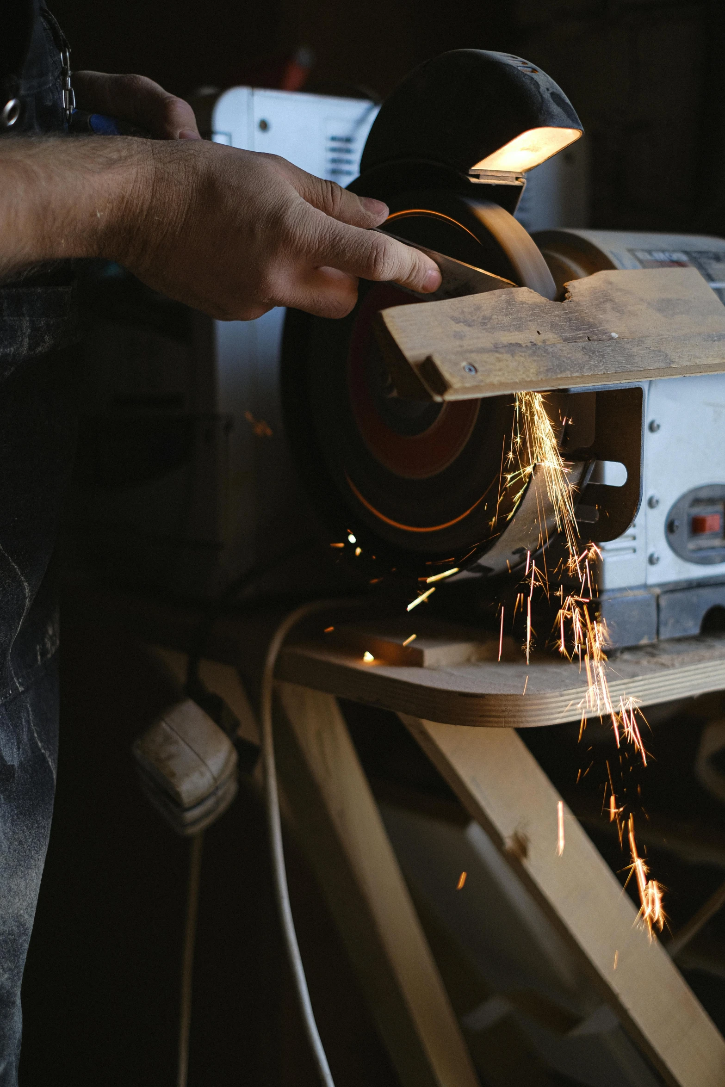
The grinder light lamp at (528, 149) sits 792 millimetres from the camera.
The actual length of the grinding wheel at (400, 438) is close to 221 millimetres.
